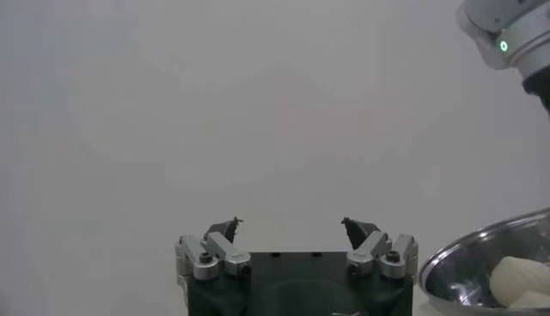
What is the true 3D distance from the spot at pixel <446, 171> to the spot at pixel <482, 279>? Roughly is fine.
0.32 meters
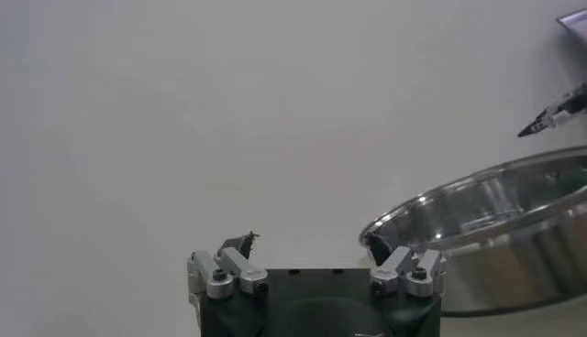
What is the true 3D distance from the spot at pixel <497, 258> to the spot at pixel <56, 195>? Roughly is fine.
0.70 meters
